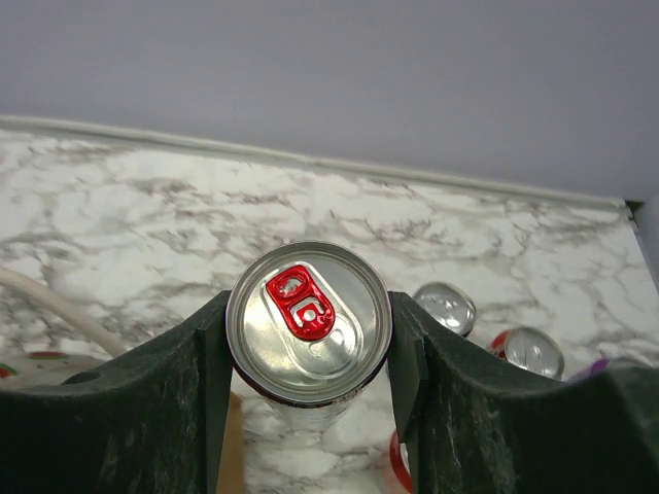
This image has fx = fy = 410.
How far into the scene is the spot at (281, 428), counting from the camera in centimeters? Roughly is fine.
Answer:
42
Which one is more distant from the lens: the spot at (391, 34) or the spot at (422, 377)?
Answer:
spot at (391, 34)
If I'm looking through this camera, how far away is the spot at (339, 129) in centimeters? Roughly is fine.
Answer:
63
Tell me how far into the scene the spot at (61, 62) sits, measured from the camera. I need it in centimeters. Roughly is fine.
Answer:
60
